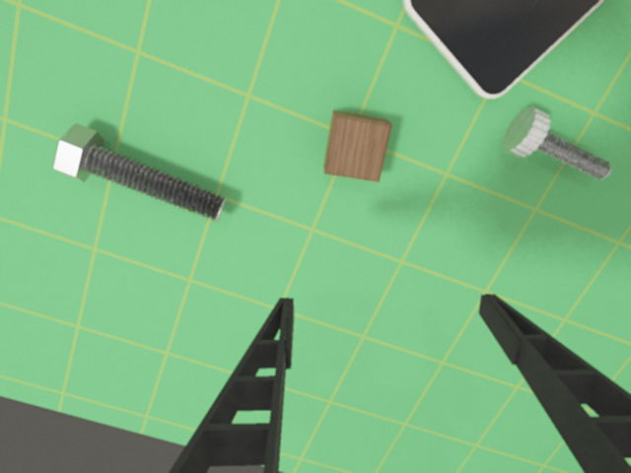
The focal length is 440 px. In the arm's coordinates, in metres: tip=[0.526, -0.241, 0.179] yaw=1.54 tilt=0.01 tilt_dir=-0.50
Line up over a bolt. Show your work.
Bolt: pixel (535, 136)
Going straight down, the gripper lands at: (358, 211)
Offset right in the picture ≈ 0.082 m
Offset up in the picture ≈ 0.045 m
Picture right, in the arm's axes = (cos(yaw), sin(yaw)) = (cos(1.54), sin(1.54)) = (0.031, 1.000)
Picture up, in the arm's axes = (-sin(yaw), cos(yaw)) = (-1.000, 0.031)
Move = offset right · picture right + offset up · picture up = 0.082 · (0.031, 1.000) + 0.045 · (-1.000, 0.031) = (-0.042, 0.083) m
Goal = tip + move = (0.526, -0.241) + (-0.042, 0.083) = (0.484, -0.158) m
Distance to move = √((-0.042)² + 0.083²) = 0.093 m
Lined up to begin with (within 0.02 m)? 0.093 ≥ 0.02, so no
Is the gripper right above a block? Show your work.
Block: pixel (356, 146)
Going straight down, the gripper lands at: (358, 211)
Offset right in the picture ≈ -0.004 m
Offset up in the picture ≈ 0.041 m
Picture right, in the arm's axes = (cos(yaw), sin(yaw)) = (cos(1.54), sin(1.54)) = (0.031, 1.000)
Picture up, in the arm's axes = (-sin(yaw), cos(yaw)) = (-1.000, 0.031)
Move = offset right · picture right + offset up · picture up = -0.004 · (0.031, 1.000) + 0.041 · (-1.000, 0.031) = (-0.041, -0.003) m
Goal = tip + move = (0.526, -0.241) + (-0.041, -0.003) = (0.485, -0.244) m
Distance to move = √((-0.041)² + (-0.003)²) = 0.041 m
Lined up (within 0.02 m)? 0.041 ≥ 0.02, so no
